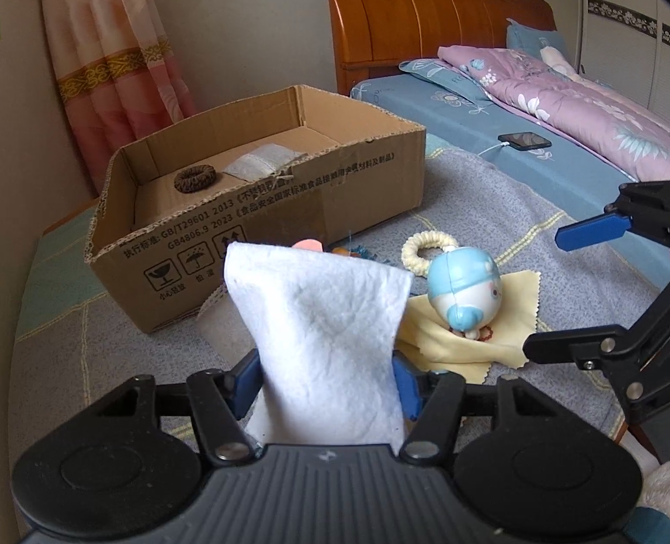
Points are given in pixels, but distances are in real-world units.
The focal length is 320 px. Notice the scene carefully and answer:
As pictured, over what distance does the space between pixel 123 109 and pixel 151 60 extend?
0.141m

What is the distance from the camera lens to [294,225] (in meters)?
0.210

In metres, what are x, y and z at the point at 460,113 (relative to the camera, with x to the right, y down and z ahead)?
(0.353, -0.443, 0.776)

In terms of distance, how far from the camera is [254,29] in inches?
35.98

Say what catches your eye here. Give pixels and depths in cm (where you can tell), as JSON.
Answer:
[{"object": "blue sheet", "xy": [482, 119], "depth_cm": 74.5}, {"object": "purple flowered quilt", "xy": [569, 93], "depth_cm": 68.4}, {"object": "phone", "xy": [525, 140], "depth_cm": 63.9}, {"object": "brown hair tie", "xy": [195, 179]}, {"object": "folded white cloth", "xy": [261, 160], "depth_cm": 28.9}]

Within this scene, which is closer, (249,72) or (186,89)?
(186,89)

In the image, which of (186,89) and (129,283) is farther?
(186,89)

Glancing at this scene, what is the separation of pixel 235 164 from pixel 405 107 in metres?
0.739

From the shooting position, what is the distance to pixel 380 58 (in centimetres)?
102.6

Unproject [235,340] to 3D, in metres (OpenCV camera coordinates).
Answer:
(-0.059, 0.041, 0.184)

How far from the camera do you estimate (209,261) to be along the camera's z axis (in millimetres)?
192

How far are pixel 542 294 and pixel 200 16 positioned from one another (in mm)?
1243

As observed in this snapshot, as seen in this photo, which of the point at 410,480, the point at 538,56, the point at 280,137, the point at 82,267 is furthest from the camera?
the point at 538,56

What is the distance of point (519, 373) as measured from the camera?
0.161 m

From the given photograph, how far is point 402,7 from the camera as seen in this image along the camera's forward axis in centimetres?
93.6

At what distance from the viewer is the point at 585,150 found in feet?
2.025

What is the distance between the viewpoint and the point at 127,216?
26.1cm

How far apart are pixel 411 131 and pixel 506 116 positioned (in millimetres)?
794
